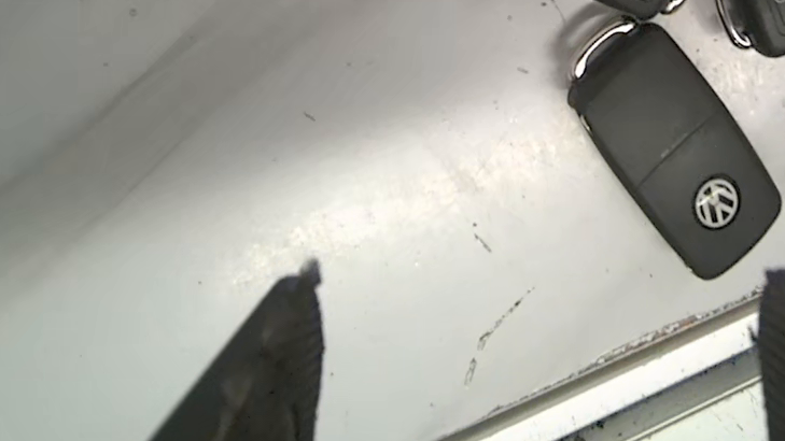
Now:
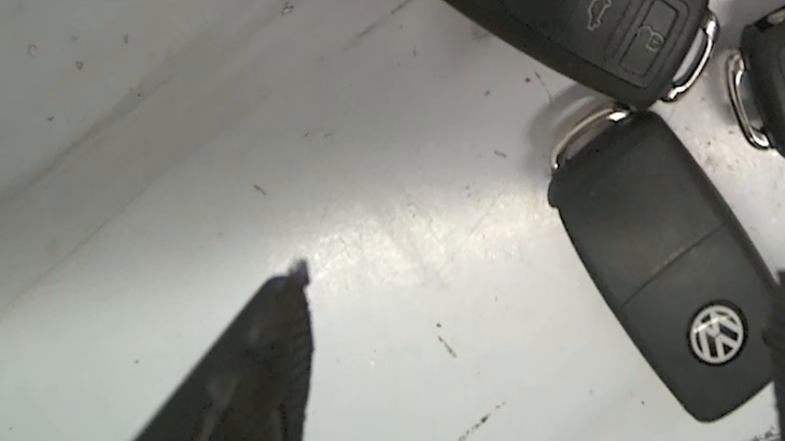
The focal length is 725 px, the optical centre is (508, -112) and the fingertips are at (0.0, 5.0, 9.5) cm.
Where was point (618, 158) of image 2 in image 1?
[627, 64]
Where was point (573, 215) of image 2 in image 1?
[593, 113]
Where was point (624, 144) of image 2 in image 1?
[631, 52]
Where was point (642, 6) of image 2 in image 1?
out of view
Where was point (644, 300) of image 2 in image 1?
[656, 180]
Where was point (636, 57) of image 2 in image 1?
out of view
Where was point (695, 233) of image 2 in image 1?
[694, 122]
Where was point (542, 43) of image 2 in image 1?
out of view
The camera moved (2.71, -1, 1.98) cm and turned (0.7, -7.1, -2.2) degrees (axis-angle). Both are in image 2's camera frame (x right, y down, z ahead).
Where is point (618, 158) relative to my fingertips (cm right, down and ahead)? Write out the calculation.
In image 1: (627, 64)
Lens distortion: small
Without the rotation = (627, 64) rotated by (-0.7, 7.1, 2.2) degrees = (715, 85)
Disparity in x = 715 − 618 = 97 px
Pixels from centre = 715 − 508 = 207 px
Depth = (focal length × move right − pixels from centre × move ahead) / disparity = (725 × 2.71 − 207 × 1.98) / 97 = (1964.75 − 409.86) / 97 = 1554.89 / 97 = 16.0 cm
Right of the camera ≈ 2.4 cm
Down from the camera ≈ 5.6 cm
From the fingertips = (right, down, depth) − fingertips = (2.4, 5.6, 16.0) − (0.0, 5.0, 9.5) = (2.4, 0.6, 6.5) cm
Would the fingertips close on that exact spot? no
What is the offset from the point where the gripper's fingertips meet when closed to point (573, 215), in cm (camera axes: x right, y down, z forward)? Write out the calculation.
In image 1: (593, 113)
Lens distortion: small
Without the rotation = (593, 113) rotated by (-0.7, 7.1, 2.2) degrees = (677, 133)
Disparity in x = 677 − 573 = 104 px
Pixels from centre = 677 − 508 = 169 px
Depth = (focal length × move right − pixels from centre × move ahead) / disparity = (725 × 2.71 − 169 × 1.98) / 104 = (1964.75 − 334.62) / 104 = 1630.13 / 104 = 15.7 cm
Right of the camera ≈ 1.4 cm
Down from the camera ≈ 6.6 cm
From the fingertips = (right, down, depth) − fingertips = (1.4, 6.6, 15.7) − (0.0, 5.0, 9.5) = (1.4, 1.6, 6.2) cm
Would the fingertips close on that exact spot? no
